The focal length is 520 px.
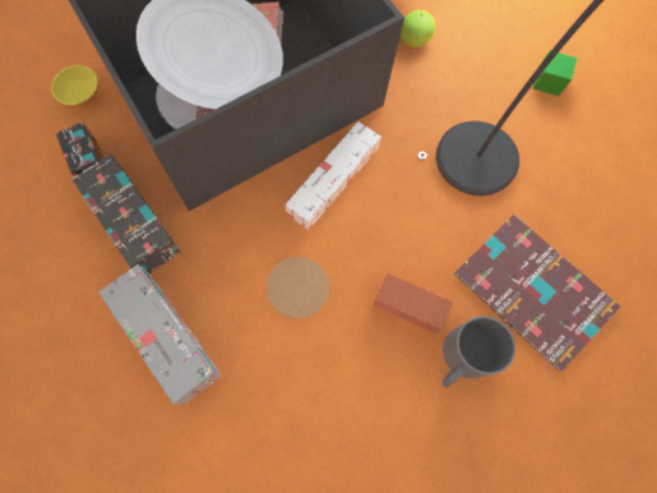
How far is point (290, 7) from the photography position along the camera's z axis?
101.1 centimetres

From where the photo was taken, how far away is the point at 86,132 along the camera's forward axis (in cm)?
84.4

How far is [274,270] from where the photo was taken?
0.841 metres

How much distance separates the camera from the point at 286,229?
0.868 metres

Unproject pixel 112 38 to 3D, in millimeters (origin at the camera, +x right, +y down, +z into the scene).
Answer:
(-363, -349, 843)

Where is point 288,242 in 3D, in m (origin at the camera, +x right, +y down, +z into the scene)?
(-0.068, -0.008, 0.861)

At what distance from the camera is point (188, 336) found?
736 mm

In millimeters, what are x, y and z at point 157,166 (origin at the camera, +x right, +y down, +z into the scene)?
(-305, -142, 897)

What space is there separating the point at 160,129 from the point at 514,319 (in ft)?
2.246

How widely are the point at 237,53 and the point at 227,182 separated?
20.6cm

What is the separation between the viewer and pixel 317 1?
0.949m

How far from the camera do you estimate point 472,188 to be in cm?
88.4

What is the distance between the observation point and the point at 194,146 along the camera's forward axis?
71.5cm

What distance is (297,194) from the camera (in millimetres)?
845
